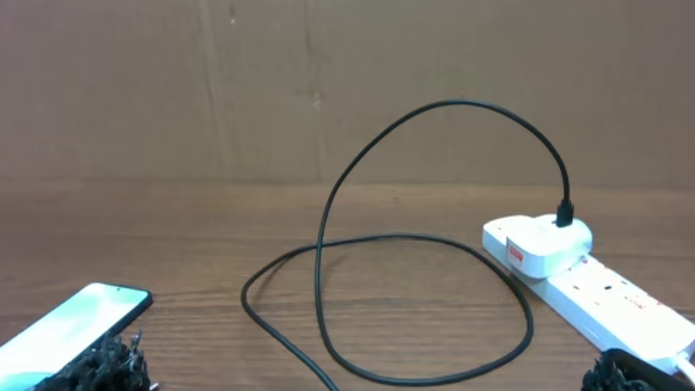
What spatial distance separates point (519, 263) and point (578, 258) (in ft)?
0.165

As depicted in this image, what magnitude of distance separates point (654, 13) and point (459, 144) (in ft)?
0.868

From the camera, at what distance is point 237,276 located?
45.9 cm

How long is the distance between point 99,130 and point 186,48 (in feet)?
0.646

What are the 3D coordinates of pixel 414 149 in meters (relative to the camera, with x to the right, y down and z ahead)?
(0.091, -0.062, 0.616)

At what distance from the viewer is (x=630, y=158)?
0.562m

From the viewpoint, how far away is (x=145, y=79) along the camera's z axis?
65.3 centimetres

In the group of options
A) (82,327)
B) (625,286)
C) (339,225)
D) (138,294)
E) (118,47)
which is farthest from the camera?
(118,47)

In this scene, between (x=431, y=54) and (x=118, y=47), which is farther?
(x=118, y=47)

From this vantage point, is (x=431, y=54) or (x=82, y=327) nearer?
(x=82, y=327)

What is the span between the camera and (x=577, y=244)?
36.9cm

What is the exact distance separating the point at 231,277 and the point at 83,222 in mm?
262

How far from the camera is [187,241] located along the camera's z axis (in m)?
0.531

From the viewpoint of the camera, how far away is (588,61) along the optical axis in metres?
0.529

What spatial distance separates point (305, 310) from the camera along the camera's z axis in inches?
15.80

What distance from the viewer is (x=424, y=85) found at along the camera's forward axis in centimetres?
58.0

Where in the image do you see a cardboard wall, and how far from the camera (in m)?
[380, 65], 0.582 m

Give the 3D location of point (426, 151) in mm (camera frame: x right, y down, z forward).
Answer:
(108, -60, 613)
